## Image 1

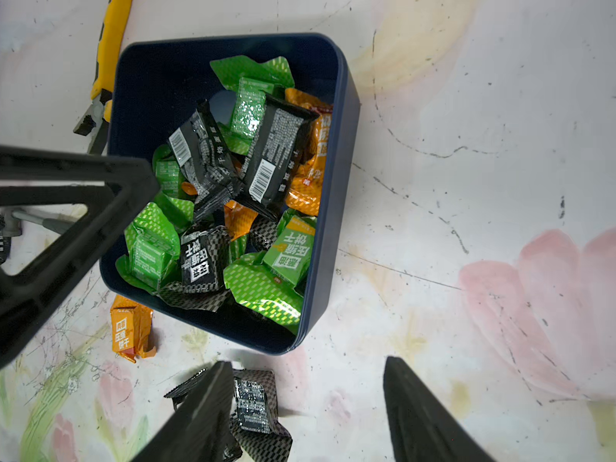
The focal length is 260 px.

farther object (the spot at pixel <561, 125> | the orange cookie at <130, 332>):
The orange cookie at <130, 332>.
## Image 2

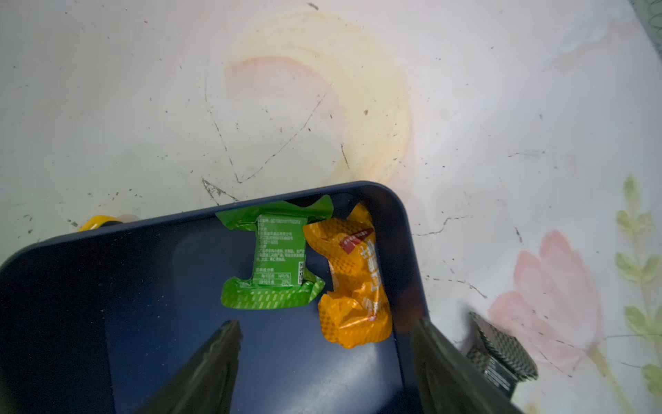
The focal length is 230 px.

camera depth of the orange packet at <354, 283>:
152mm.
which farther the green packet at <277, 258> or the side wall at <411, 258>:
The green packet.
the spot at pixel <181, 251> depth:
156mm.
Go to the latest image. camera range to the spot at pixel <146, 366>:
148mm.
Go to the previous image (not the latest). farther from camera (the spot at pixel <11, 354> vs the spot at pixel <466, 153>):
The spot at pixel <466, 153>.
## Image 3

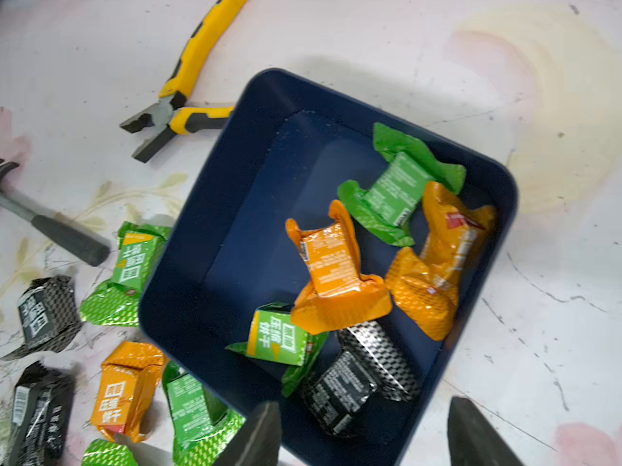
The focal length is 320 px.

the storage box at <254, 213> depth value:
273mm.
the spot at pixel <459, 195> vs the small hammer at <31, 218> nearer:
The spot at pixel <459, 195>.
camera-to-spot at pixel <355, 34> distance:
268mm.
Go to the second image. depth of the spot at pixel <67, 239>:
98mm.
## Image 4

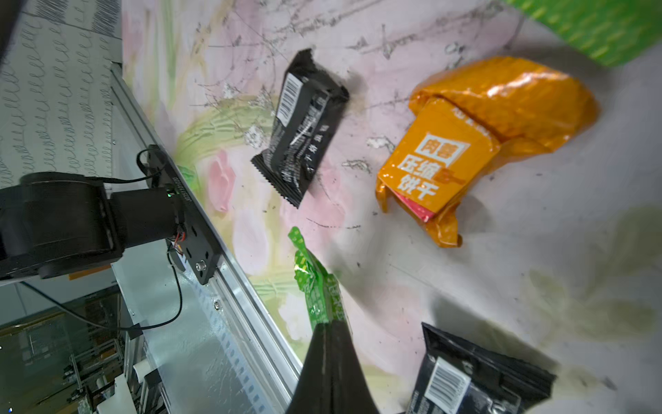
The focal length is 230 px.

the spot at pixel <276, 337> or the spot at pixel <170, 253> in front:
The spot at pixel <276, 337>.
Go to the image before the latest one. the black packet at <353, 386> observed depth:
208mm.
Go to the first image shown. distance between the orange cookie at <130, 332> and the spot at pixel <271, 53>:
274mm.
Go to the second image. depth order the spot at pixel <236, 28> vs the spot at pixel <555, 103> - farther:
The spot at pixel <555, 103>.
